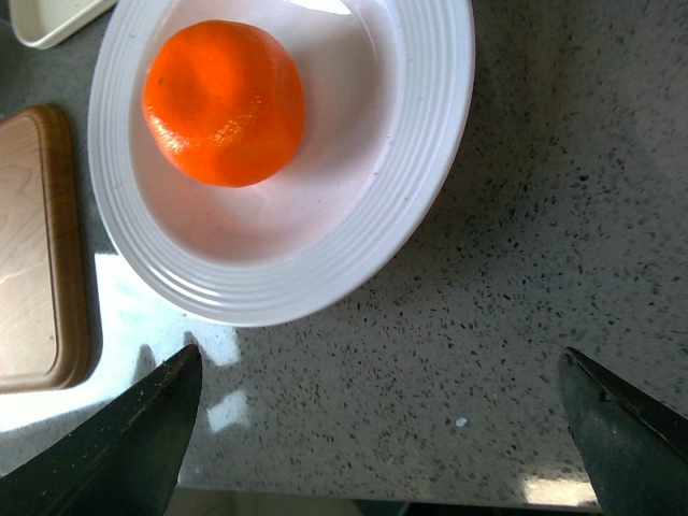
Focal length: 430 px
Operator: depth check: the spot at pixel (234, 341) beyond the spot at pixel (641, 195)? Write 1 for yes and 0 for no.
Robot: 1
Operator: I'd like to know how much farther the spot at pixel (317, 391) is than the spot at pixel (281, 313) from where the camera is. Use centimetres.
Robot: 3.4 cm
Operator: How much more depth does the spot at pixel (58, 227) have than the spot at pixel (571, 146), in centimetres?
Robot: 13.5 cm
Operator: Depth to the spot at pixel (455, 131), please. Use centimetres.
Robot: 16.1 cm
